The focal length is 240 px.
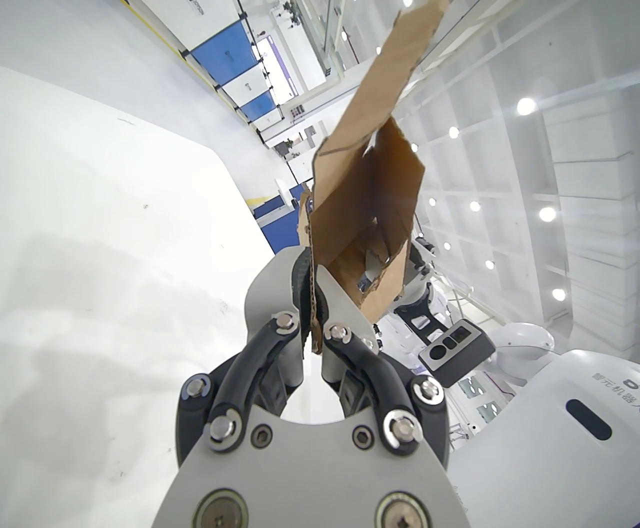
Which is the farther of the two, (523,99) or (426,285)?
(523,99)

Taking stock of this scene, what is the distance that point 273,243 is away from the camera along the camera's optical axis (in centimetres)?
122.4

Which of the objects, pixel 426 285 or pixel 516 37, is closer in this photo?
pixel 426 285

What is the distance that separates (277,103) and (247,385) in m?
6.939

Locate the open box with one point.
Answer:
(368, 200)

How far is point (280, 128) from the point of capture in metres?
6.255

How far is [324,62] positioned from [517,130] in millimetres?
4760

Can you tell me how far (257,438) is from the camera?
0.061m

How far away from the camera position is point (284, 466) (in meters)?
0.053

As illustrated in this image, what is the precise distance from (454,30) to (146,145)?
5.553 meters

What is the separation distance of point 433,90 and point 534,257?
155.47 inches

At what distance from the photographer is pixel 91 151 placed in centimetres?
23.8

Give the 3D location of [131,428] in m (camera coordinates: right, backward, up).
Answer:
(-0.130, -0.164, -0.115)

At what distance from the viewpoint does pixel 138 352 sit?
0.197 metres

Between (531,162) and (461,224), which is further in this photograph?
(461,224)

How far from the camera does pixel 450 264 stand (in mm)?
6998

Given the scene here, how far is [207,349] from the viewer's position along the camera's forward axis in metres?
0.281

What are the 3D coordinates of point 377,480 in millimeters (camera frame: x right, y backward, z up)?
(15, -51, -47)
